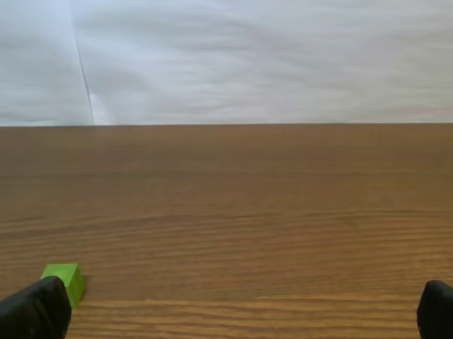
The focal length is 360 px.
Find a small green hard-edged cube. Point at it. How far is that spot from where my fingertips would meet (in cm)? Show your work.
Where the fingertips would meet: at (242, 298), depth ≈ 9.9 cm
Small green hard-edged cube: at (72, 274), depth ≈ 30.1 cm
Ahead = object depth - fingertip depth = 30.1 - 9.9 = 20.2 cm
Right of the fingertips ≈ -14.3 cm
Down from the fingertips ≈ 4.2 cm
Distance = √(ahead² + right² + down²) = √(20.2² + (-14.3)² + 4.2²) = 25.1 cm
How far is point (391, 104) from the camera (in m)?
0.62
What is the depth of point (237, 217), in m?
0.41
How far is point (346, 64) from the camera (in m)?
0.58
